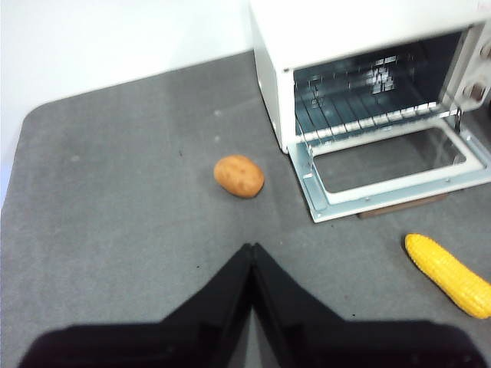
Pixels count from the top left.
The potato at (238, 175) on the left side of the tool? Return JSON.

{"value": true}

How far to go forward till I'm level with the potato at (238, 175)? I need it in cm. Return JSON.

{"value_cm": 42.6}

